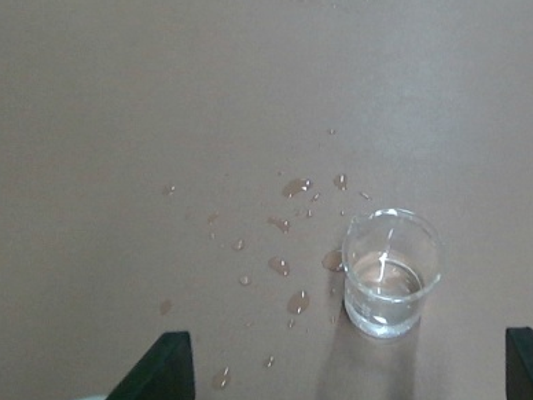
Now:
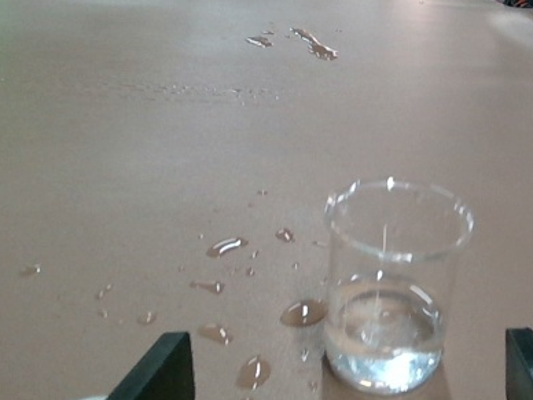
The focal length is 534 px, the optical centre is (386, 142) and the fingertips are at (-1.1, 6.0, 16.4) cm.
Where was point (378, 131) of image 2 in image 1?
[448, 60]
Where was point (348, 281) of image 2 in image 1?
[365, 258]
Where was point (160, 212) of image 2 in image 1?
[253, 143]
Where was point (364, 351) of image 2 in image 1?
[367, 304]
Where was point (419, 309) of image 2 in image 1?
[412, 280]
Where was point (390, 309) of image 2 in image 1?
[390, 277]
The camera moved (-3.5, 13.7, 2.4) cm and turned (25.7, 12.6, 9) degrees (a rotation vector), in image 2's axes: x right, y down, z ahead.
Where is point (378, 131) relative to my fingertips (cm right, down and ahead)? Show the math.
Match in image 1: (448, 60)
Lens distortion: small
Without the rotation = (448, 60) rotated by (-25.7, -12.6, -9) degrees = (334, 305)
Disparity in y = 305 - 131 = 174 px
Pixels from centre = 305 - 142 = 163 px
Depth = (focal length × move down - pixels from centre × move ahead) / disparity = (534 × 13.7 - 163 × 2.4) / 174 = (7315.8 - 391.2) / 174 = 6924.6 / 174 = 39.8 cm
Right of the camera = (x - centre x) × depth / focal length = (378 - 386) × 39.8 / 534 = -0.6 cm
Down from the camera = (y - centre y) × depth / focal length = (131 - 142) × 39.8 / 534 = -0.8 cm
Offset = (right, down, depth) - fingertips = (-0.6, -0.8, 39.8) - (-1.1, 6.0, 16.4) = (0.5, -6.8, 23.4) cm
Between the fingers? no
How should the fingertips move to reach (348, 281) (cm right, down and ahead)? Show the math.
Match in image 1: (365, 258)
Lens distortion: small
Without the rotation = (365, 258) rotated by (-25.7, -12.6, -9) degrees = (269, 582)
Disparity in y = 582 - 281 = 301 px
Pixels from centre = 582 - 142 = 440 px
Depth = (focal length × move down - pixels from centre × move ahead) / disparity = (534 × 13.7 - 440 × 2.4) / 301 = (7315.8 - 1056) / 301 = 6259.8 / 301 = 20.8 cm
Right of the camera = (x - centre x) × depth / focal length = (348 - 386) × 20.8 / 534 = -1.5 cm
Down from the camera = (y - centre y) × depth / focal length = (281 - 142) × 20.8 / 534 = 5.4 cm
Offset = (right, down, depth) - fingertips = (-1.5, 5.4, 20.8) - (-1.1, 6.0, 16.4) = (-0.4, -0.6, 4.4) cm
Between the fingers? no
